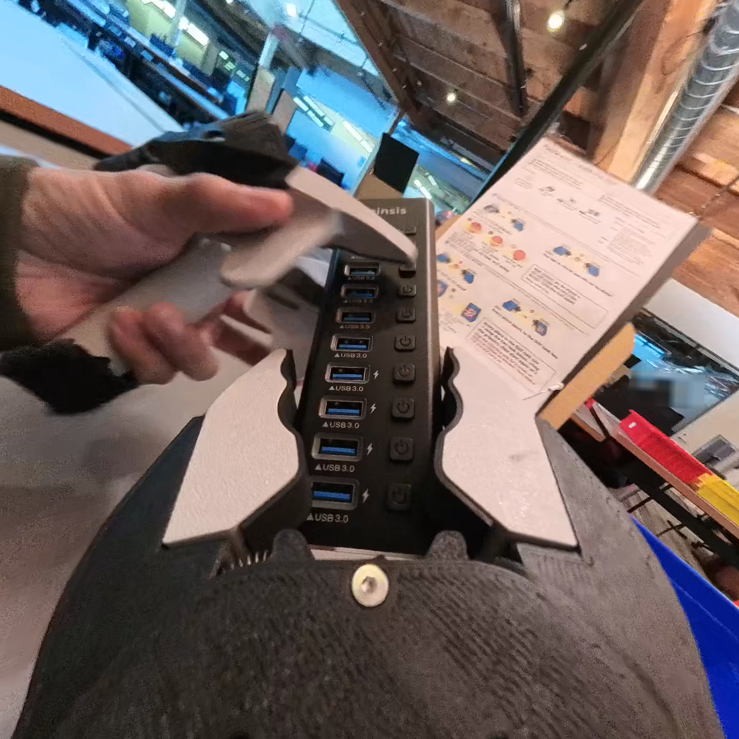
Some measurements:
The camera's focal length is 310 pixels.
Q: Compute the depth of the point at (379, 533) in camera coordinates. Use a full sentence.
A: In camera coordinates, the point at (379, 533) has a depth of 9.0 centimeters.
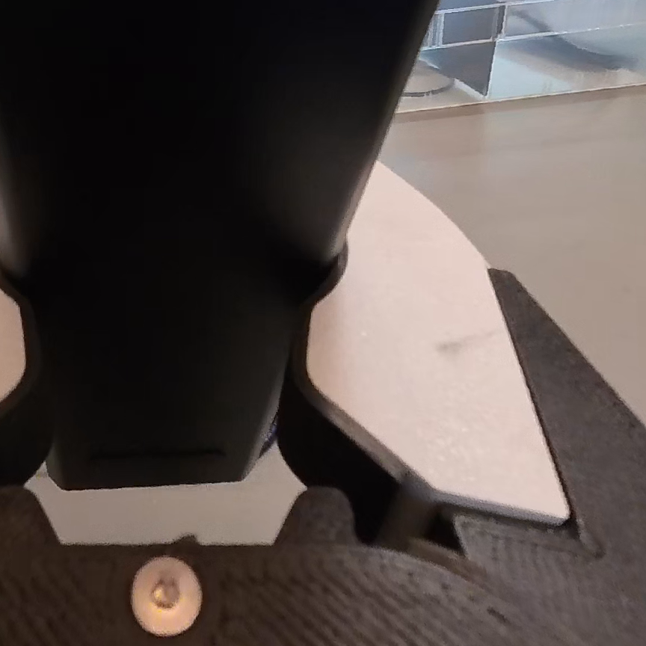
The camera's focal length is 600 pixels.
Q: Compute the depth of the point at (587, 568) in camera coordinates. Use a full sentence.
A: In camera coordinates, the point at (587, 568) has a depth of 7.1 centimeters.
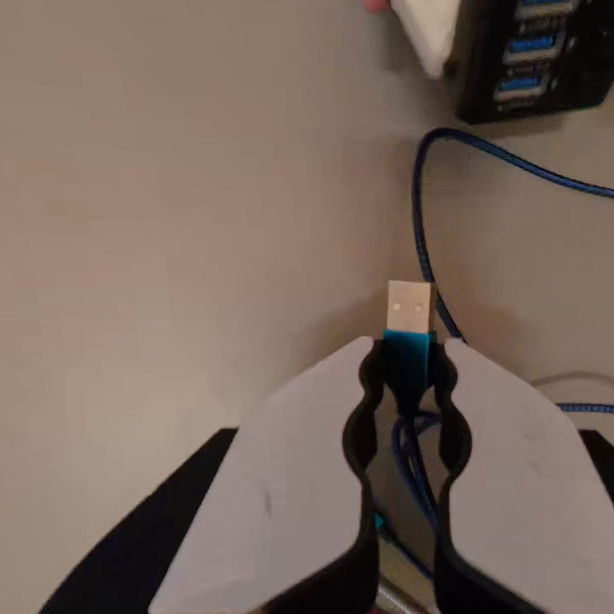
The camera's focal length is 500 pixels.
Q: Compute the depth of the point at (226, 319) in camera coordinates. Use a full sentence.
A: In camera coordinates, the point at (226, 319) has a depth of 21.1 centimeters.
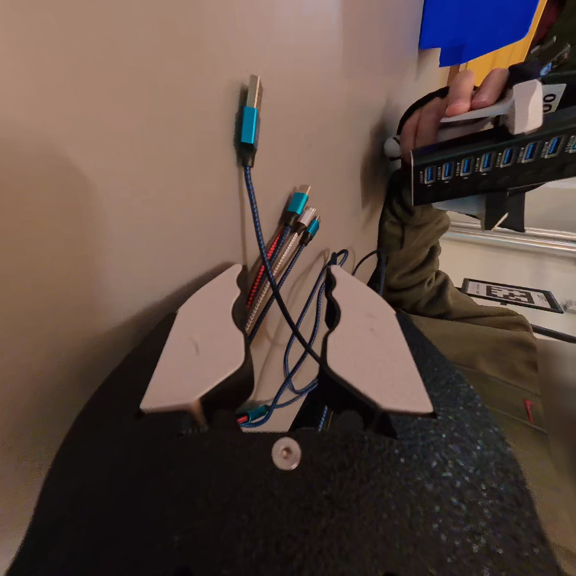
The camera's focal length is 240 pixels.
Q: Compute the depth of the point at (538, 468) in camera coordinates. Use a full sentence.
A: In camera coordinates, the point at (538, 468) has a depth of 32.7 centimeters.
